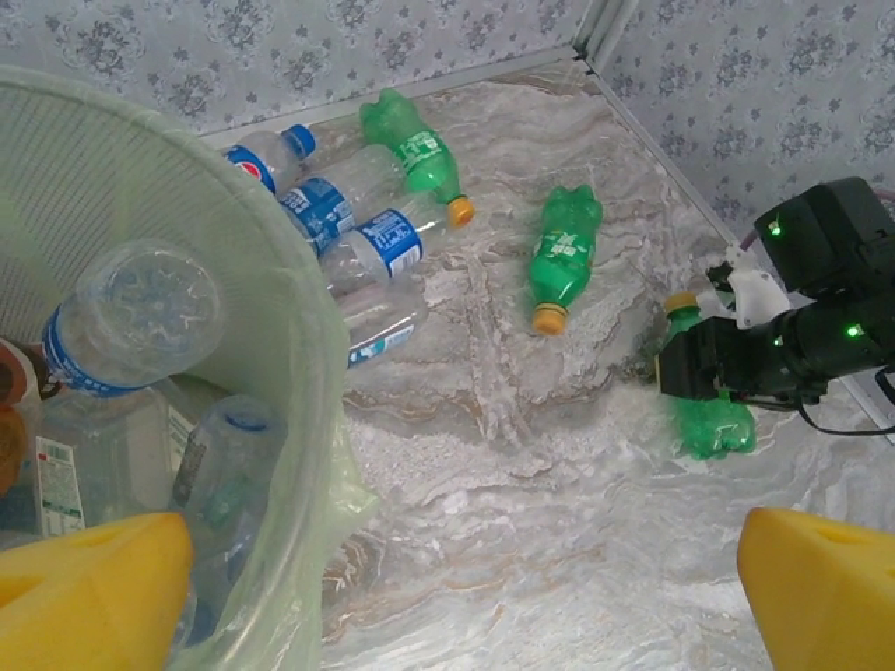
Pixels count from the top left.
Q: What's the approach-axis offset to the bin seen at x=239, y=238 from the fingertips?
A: Roughly 0.146 m
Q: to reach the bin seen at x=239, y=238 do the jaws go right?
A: No
